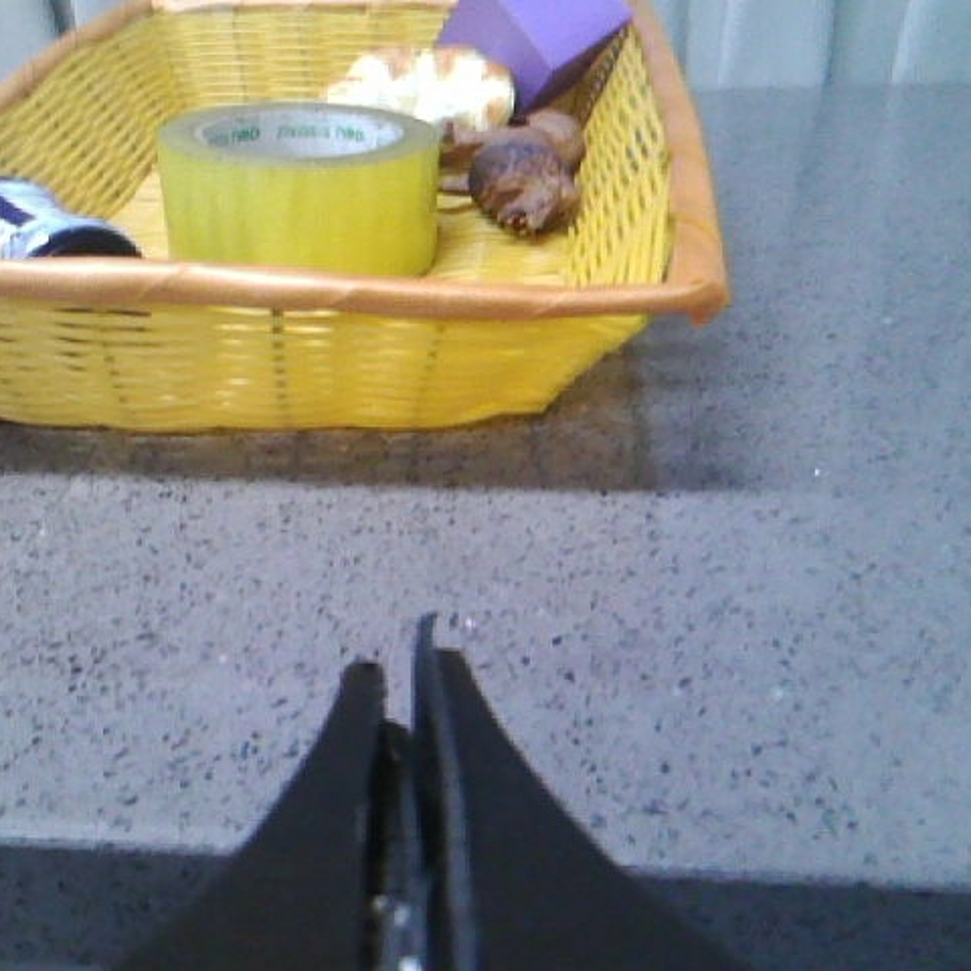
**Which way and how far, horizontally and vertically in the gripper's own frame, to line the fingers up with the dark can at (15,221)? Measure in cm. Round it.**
Shift 12 centimetres left and 3 centimetres up.

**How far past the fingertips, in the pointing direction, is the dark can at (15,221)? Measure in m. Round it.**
0.23 metres more.

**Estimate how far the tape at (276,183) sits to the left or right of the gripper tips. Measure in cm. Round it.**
Looks like 4 centimetres left.

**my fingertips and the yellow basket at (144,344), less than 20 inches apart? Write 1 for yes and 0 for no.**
1

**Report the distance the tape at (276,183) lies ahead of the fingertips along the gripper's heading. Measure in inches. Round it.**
Around 10 inches to go.

